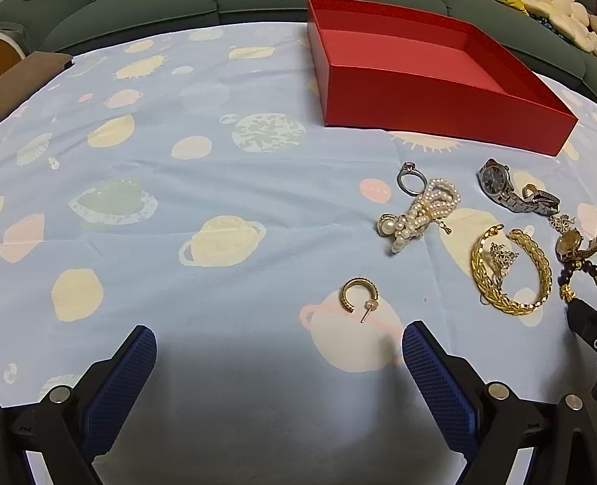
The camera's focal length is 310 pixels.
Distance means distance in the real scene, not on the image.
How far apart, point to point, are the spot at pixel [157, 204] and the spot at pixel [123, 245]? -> around 1.3 inches
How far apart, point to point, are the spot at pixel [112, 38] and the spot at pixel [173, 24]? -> around 8.9 inches
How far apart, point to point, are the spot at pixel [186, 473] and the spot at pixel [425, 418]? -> around 4.0 inches
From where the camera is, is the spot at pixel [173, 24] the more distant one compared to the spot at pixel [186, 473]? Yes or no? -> yes
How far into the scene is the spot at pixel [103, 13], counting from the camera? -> around 26.2 inches
